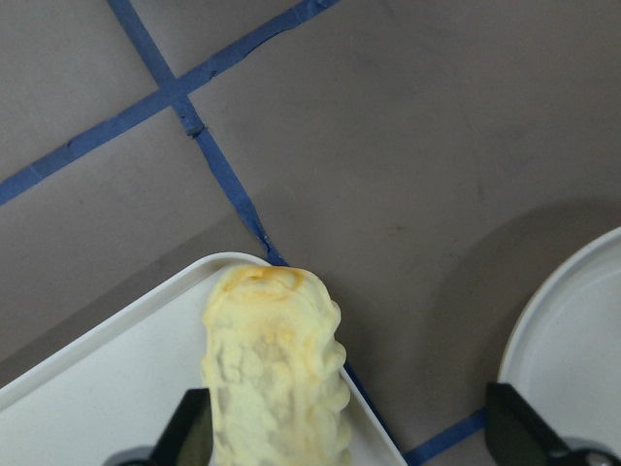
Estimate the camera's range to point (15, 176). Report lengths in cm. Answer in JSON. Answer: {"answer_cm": 23.5}
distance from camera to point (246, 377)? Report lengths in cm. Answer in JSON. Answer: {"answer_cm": 19.3}
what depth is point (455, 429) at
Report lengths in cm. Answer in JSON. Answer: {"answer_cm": 24.5}
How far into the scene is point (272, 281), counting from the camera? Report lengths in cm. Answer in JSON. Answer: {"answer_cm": 20.1}
